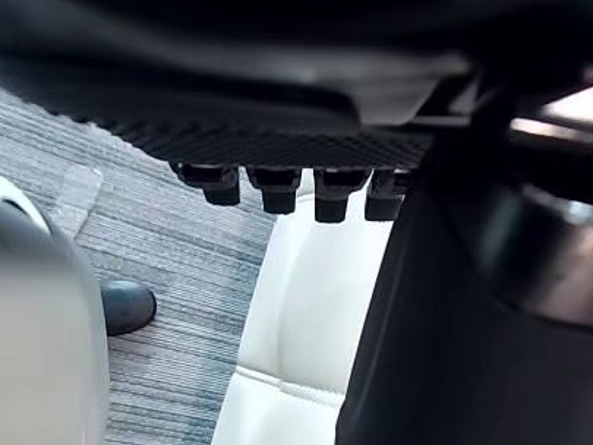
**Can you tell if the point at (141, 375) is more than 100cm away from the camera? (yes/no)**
No

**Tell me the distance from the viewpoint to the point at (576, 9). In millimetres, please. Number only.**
41

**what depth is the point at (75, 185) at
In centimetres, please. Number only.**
57.9

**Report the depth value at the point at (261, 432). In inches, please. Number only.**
13.6

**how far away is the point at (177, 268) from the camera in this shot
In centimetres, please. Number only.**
59.9

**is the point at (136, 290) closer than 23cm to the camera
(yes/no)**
No

